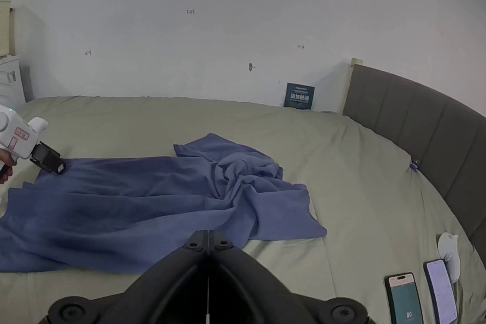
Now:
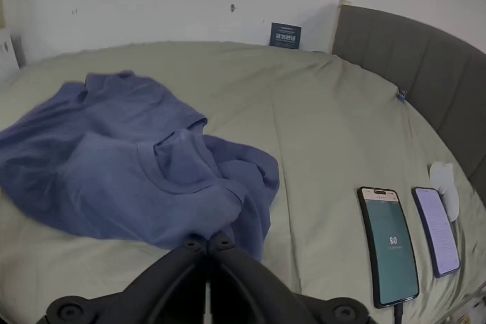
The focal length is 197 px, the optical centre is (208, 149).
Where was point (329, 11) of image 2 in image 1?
[342, 70]
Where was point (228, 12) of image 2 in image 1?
[245, 71]
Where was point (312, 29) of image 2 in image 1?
[325, 88]
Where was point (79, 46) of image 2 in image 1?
[90, 88]
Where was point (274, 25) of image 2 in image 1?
[289, 85]
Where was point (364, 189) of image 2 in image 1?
[390, 277]
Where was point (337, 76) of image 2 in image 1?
[357, 150]
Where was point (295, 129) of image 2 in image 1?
[336, 226]
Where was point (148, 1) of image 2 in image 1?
[166, 52]
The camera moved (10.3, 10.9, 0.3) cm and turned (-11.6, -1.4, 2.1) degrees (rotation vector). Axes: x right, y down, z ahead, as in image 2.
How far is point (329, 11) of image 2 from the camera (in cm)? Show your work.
In image 1: (342, 70)
Lens distortion: too large to triangulate
Estimated depth ≈ 80.9 cm
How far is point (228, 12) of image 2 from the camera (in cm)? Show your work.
In image 1: (245, 71)
Lens distortion: too large to triangulate
Estimated depth ≈ 90.6 cm
